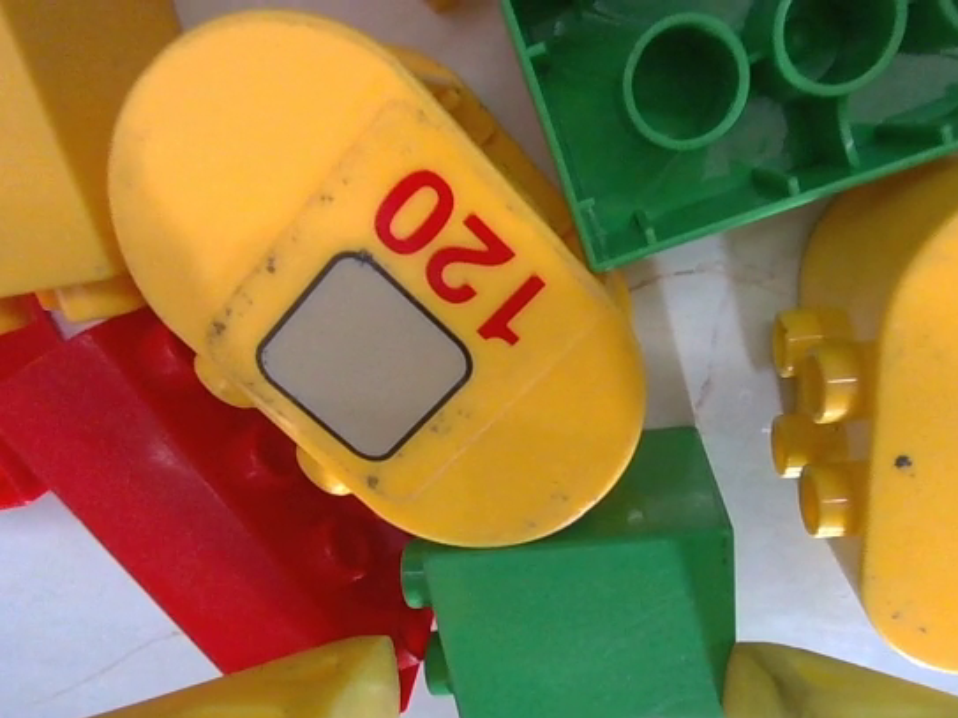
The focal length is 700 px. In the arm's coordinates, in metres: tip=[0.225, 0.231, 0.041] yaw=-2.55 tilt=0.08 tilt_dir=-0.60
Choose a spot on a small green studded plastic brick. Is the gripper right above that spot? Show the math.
Small green studded plastic brick: pixel (593, 627)
Spot straight below the gripper: (571, 670)
Offset right in the picture: about 0.003 m
Offset up in the picture: about 0.008 m
Picture right, in the arm's axes = (cos(yaw), sin(yaw)) = (cos(-2.55), sin(-2.55)) = (-0.830, -0.558)
Picture up, in the arm's axes = (-sin(yaw), cos(yaw)) = (0.558, -0.830)
Move = offset right * picture right + offset up * picture up = 0.003 * (-0.830, -0.558) + 0.008 * (0.558, -0.830) = (0.002, -0.008) m
Goal = tip + move = (0.225, 0.231) + (0.002, -0.008) = (0.227, 0.223) m
Length of the move = sqrt(0.002^2 + (-0.008)^2) = 0.008 m
Lined up (within 0.02 m)? 0.008 < 0.02, so yes
